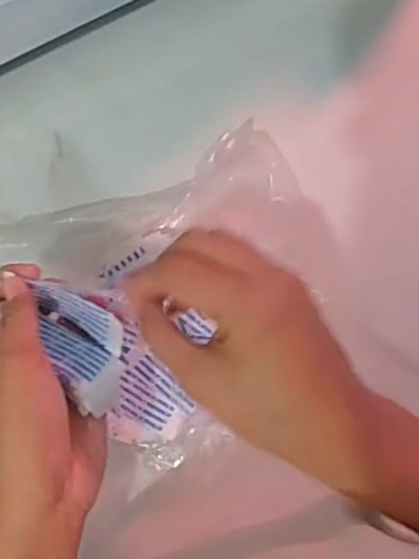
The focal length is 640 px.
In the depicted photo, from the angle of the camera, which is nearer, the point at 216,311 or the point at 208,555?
the point at 216,311

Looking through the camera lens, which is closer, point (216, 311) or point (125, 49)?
point (216, 311)

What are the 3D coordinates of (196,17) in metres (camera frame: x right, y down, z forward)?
(-0.011, -0.185, 0.476)

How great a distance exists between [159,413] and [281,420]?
5.71 inches

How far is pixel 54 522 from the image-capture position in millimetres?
277

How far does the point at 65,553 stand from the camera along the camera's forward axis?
0.937 ft

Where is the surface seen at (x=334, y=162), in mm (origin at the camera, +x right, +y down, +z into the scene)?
(84, -80, 465)

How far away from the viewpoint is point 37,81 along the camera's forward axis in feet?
1.505

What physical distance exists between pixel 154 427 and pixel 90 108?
0.753 feet

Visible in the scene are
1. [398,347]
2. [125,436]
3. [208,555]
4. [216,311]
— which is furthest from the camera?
[398,347]

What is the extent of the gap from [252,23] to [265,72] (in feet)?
0.120

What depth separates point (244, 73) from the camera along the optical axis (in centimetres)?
47.2

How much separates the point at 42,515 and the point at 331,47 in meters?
0.372

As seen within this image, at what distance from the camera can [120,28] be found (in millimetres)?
469

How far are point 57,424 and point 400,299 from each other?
265mm

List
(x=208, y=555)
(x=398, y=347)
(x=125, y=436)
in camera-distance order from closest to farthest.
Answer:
1. (x=208, y=555)
2. (x=125, y=436)
3. (x=398, y=347)

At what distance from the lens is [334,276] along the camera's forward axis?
441 millimetres

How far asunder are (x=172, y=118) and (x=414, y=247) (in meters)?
0.193

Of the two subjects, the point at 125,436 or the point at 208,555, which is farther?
the point at 125,436

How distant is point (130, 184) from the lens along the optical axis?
17.91 inches

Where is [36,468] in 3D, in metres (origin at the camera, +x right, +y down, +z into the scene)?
(-0.076, 0.083, 0.271)

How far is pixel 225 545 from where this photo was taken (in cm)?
32.4

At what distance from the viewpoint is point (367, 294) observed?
1.463ft
